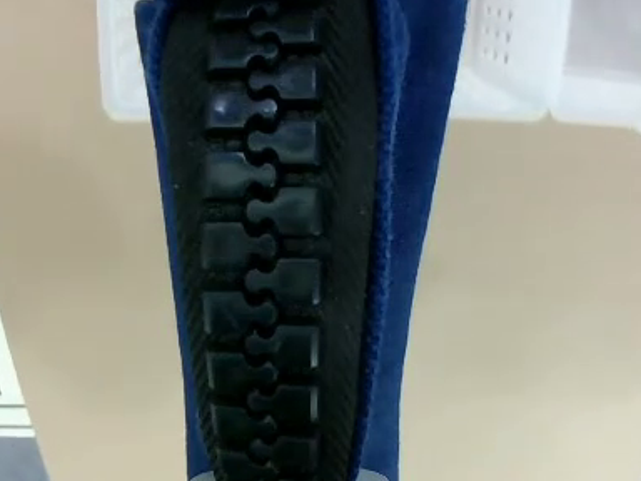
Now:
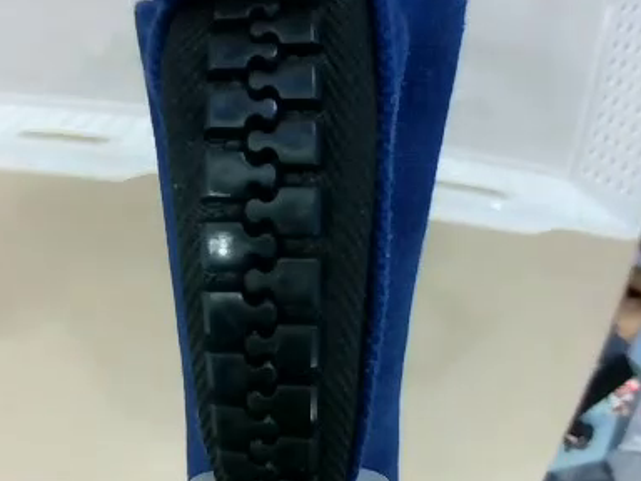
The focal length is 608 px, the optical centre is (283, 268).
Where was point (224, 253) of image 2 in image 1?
moved
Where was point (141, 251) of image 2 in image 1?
hidden
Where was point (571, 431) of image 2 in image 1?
out of view
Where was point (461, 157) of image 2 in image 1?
out of view
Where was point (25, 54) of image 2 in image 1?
hidden
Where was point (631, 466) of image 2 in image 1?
out of view
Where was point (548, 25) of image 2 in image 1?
out of view
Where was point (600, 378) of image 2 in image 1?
out of view
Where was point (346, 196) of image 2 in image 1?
on the gripper
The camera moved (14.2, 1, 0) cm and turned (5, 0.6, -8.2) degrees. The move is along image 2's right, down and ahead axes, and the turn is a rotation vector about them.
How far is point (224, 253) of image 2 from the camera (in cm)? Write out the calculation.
Match in image 1: it moved, so can't triangulate
Depth: about 6.7 cm
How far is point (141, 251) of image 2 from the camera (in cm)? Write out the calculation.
Match in image 1: hidden, so can't triangulate
Depth: about 38.0 cm
